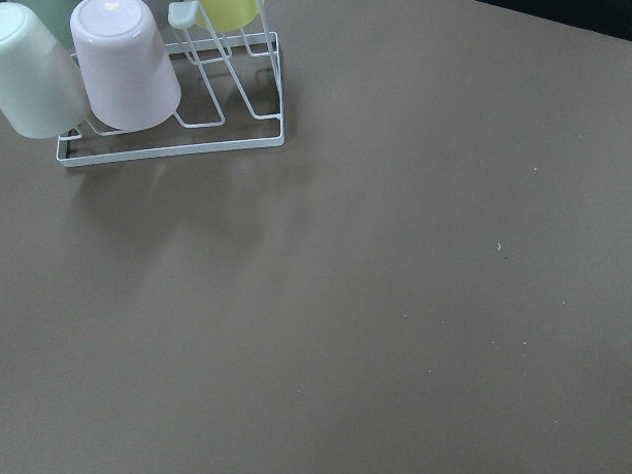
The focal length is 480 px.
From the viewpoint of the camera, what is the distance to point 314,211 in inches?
17.75

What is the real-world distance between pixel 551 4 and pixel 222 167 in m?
0.400

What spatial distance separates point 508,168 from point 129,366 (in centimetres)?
38.7

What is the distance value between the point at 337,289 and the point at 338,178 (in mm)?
108

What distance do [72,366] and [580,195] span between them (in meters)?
0.479

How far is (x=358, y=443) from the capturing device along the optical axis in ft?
1.252

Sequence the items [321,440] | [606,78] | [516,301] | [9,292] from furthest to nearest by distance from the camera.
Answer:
[606,78] > [9,292] > [516,301] > [321,440]

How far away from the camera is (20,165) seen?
1.606ft

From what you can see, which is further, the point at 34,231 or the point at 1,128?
the point at 1,128

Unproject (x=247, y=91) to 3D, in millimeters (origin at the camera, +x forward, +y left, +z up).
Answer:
(498, 71, 152)

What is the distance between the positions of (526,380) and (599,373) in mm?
59

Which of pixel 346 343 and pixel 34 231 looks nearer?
pixel 346 343

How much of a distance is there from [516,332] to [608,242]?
11.8cm

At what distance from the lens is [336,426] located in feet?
1.270

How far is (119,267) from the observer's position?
445 millimetres

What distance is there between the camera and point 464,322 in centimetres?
40.8

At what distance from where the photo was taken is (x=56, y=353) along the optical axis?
421mm

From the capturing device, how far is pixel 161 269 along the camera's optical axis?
442 mm

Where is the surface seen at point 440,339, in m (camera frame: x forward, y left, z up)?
(0.404, -0.105, -0.086)

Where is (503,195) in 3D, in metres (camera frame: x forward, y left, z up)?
(0.444, -0.173, 0.039)

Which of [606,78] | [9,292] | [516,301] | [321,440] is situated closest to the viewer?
[321,440]

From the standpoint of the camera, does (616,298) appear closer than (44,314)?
Yes

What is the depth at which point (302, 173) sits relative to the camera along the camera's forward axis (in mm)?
465
